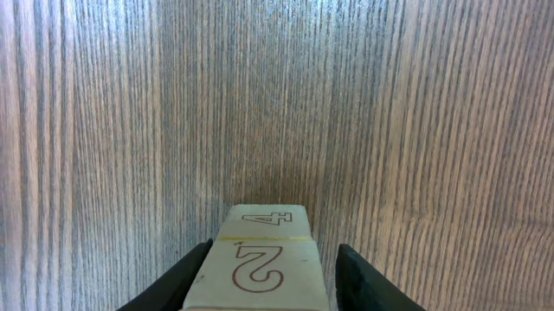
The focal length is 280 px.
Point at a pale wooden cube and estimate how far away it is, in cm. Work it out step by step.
Pixel: (258, 275)
Endpoints: (196, 275), (322, 274)
Span in pixels = √((322 - 196)² + (275 - 274)²) = 126 px
Actual span ≈ 2.9 cm
Distance = focal length · actual span / span in pixels = 280 · 2.9 / 126 = 6.4 cm
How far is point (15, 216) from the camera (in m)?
0.121
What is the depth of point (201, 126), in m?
0.111
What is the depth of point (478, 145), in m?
0.109
